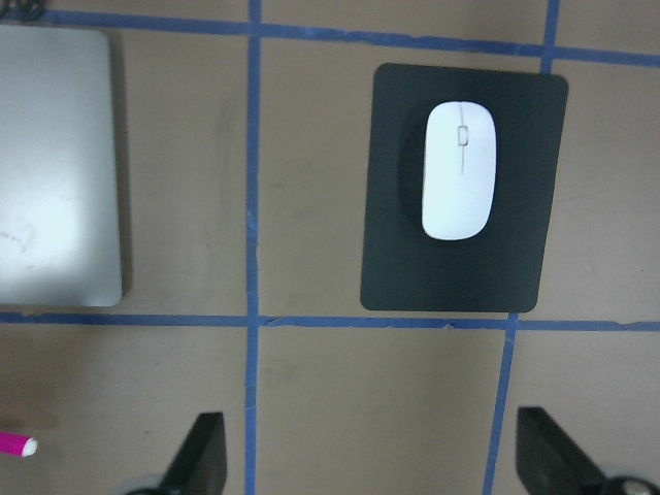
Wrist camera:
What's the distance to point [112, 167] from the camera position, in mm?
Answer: Approximately 367 mm.
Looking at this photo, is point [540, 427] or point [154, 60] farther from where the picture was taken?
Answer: It would be point [154, 60].
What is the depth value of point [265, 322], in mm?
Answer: Somewhere near 414 mm.
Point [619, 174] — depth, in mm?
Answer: The camera is 414 mm from point [619, 174].
